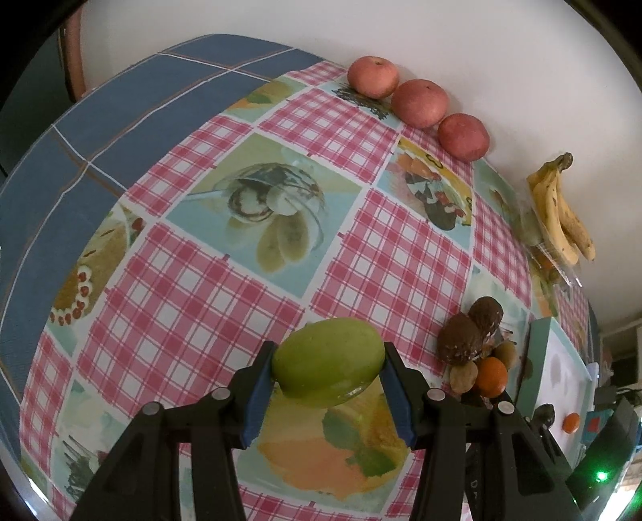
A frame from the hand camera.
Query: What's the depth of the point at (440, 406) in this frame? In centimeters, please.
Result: Close to 6.6 cm.
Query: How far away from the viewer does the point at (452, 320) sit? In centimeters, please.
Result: Roughly 16.5 cm.
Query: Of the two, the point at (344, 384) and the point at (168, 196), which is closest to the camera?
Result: The point at (344, 384) is closer.
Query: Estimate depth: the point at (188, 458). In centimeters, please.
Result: Around 10.2 cm.
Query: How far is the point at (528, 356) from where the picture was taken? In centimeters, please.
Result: About 19.7 cm from the camera.
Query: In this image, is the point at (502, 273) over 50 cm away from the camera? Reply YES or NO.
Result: NO
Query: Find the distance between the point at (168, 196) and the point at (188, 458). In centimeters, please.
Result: Estimated: 17.8 cm.
